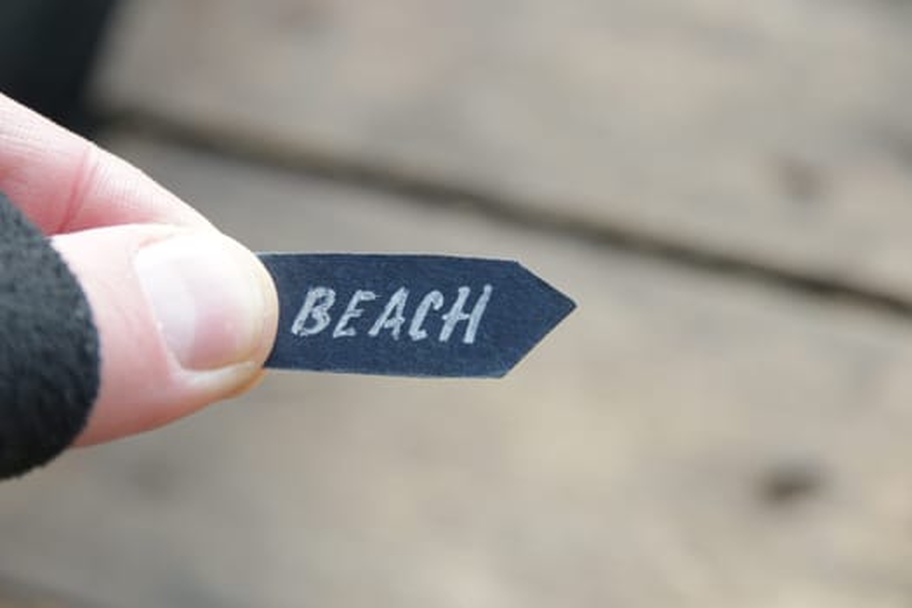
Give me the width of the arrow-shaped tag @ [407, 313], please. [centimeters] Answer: ~1.2 centimeters.
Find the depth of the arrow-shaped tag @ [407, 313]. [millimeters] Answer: ~234 millimeters.
